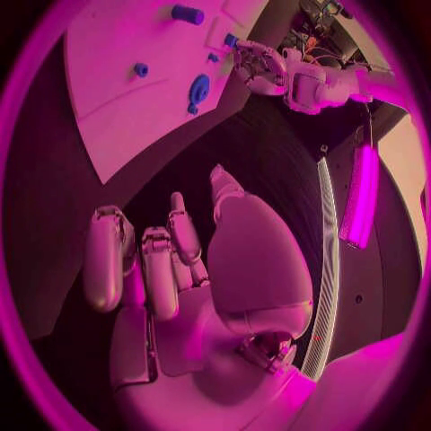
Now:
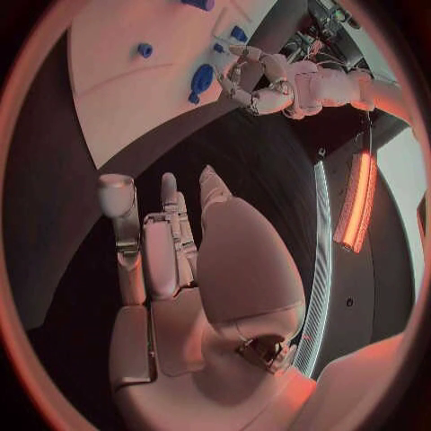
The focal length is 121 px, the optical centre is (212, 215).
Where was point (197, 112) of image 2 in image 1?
[197, 121]
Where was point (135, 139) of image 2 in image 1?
[138, 153]
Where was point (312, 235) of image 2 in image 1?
[319, 234]
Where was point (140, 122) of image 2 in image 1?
[142, 137]
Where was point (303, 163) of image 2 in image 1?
[306, 162]
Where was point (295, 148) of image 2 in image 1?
[297, 147]
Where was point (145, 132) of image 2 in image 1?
[147, 146]
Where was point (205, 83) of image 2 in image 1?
[202, 93]
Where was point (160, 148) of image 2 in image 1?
[162, 159]
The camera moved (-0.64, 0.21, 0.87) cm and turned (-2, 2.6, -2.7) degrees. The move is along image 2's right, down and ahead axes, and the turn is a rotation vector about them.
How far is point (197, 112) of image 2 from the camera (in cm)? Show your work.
In image 1: (197, 121)
Lens distortion: too large to triangulate
Depth by eye ≈ 33.2 cm
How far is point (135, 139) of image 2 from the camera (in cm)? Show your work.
In image 1: (138, 153)
Lens distortion: too large to triangulate
Depth by eye ≈ 19.0 cm
